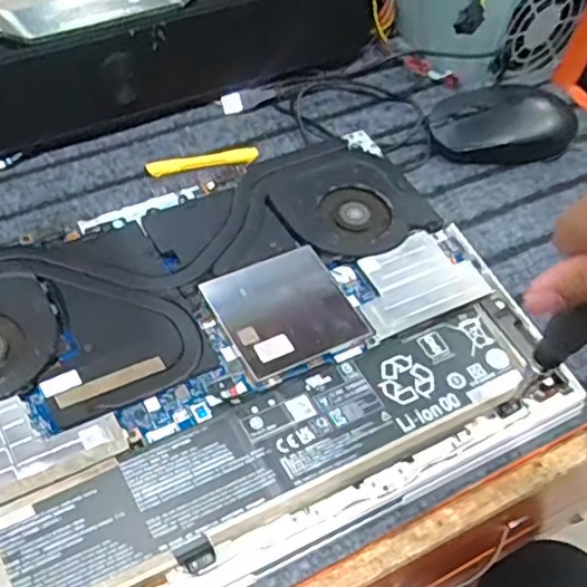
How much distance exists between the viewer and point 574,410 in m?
0.397

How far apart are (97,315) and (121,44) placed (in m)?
0.196

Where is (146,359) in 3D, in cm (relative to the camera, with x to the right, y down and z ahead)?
(-8.2, 3.9, 37.0)

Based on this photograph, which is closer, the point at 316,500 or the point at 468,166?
the point at 316,500

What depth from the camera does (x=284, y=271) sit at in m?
0.419

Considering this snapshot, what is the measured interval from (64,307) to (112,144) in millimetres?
169

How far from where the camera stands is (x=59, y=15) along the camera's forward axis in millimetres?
474

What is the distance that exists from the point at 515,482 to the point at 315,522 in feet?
0.403

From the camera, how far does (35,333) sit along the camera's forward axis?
37.5 cm

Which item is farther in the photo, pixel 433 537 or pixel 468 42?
pixel 468 42

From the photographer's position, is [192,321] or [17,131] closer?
[192,321]

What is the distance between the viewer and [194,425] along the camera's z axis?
350 millimetres

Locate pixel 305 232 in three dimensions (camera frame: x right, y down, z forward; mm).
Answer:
(7, -36, 443)

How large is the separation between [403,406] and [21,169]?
317 mm

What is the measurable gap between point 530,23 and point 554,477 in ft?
1.123

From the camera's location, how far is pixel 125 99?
1.601 feet

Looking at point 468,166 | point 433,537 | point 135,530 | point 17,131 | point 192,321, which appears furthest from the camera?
point 468,166

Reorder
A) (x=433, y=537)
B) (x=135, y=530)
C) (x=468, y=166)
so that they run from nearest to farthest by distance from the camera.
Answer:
(x=135, y=530) → (x=433, y=537) → (x=468, y=166)

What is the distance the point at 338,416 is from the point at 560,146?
29.9 centimetres

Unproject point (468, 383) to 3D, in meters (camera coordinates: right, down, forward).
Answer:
(0.100, 0.053, 0.382)

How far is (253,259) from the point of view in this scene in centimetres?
42.5

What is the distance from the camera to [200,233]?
0.434 meters

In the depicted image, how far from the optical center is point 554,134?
52.9 cm
